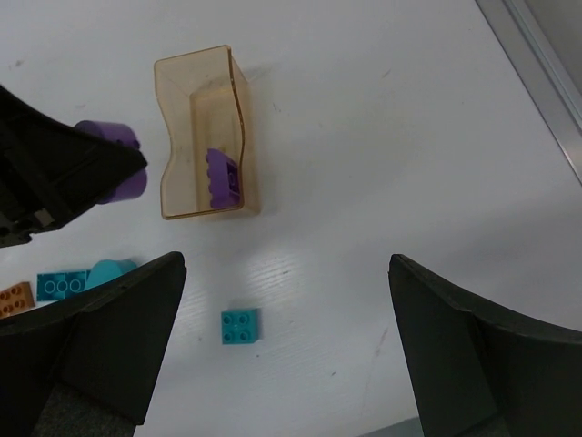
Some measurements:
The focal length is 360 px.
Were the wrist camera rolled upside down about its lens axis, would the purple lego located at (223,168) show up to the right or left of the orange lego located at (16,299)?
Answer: Left.
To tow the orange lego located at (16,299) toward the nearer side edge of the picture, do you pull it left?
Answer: Yes.
